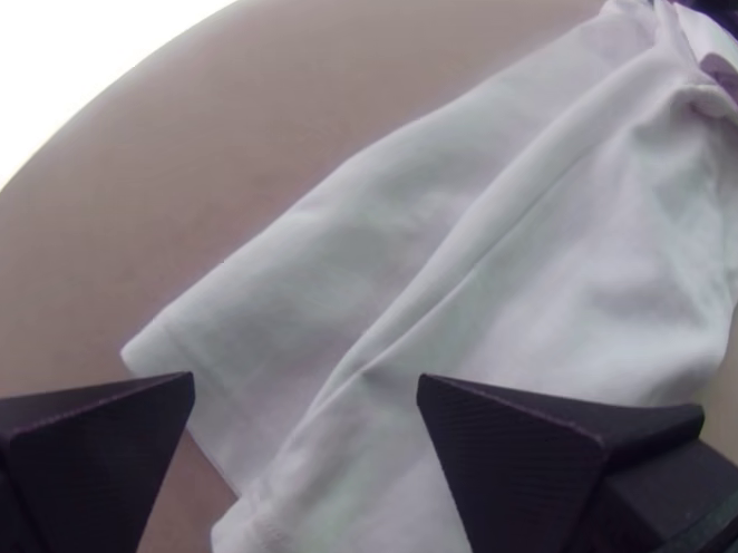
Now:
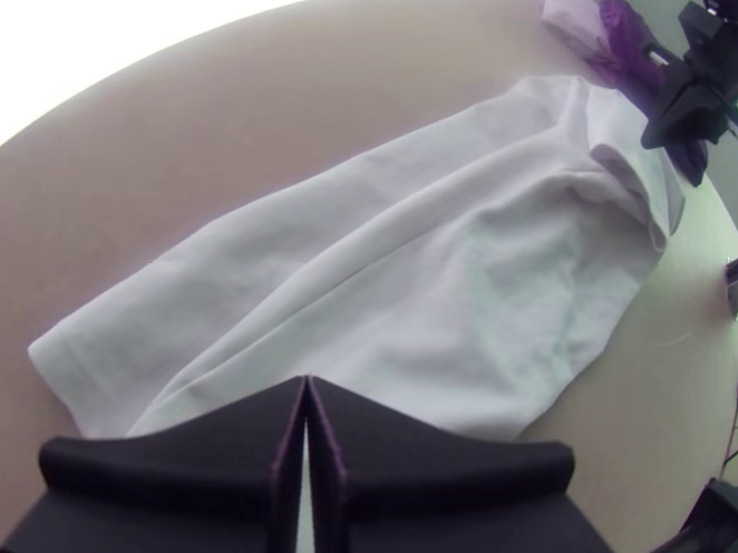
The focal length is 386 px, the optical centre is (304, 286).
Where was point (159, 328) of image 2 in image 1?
[308, 297]
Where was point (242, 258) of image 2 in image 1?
[399, 196]
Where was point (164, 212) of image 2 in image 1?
[285, 154]
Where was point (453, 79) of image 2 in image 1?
[547, 3]
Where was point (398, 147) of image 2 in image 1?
[527, 67]
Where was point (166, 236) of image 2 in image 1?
[295, 181]
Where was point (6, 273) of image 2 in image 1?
[80, 261]
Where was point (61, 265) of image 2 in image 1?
[155, 238]
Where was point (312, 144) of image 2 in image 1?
[440, 67]
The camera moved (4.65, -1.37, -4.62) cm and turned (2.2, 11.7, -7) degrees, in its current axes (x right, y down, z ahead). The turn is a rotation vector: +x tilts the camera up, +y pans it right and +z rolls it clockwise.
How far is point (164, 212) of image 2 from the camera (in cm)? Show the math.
In image 1: (285, 154)
Lens distortion: too large to triangulate
Estimated depth ≈ 21.6 cm
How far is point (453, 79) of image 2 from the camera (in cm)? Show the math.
In image 1: (547, 3)
Lens distortion: too large to triangulate
Estimated depth ≈ 30.4 cm
